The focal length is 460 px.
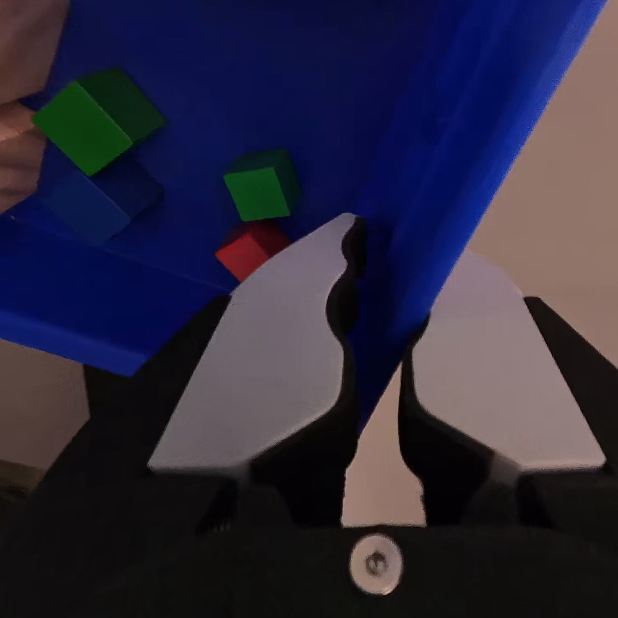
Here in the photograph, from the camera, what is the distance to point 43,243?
213 millimetres

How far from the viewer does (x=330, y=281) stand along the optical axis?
101 mm

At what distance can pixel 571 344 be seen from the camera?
79 millimetres

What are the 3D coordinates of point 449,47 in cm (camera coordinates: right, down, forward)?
(3.5, -6.4, 10.0)

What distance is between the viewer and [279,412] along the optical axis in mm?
76

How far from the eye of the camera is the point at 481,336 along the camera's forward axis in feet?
0.27

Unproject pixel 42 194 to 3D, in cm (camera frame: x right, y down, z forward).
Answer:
(-10.7, -5.0, 20.4)

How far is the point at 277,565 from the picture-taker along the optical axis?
0.183ft

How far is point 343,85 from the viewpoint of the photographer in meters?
0.15

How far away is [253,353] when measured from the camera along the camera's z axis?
0.286 feet

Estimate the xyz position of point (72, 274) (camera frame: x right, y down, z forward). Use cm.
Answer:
(-9.5, -1.7, 20.9)

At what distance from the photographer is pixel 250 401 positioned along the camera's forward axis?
3.09 inches
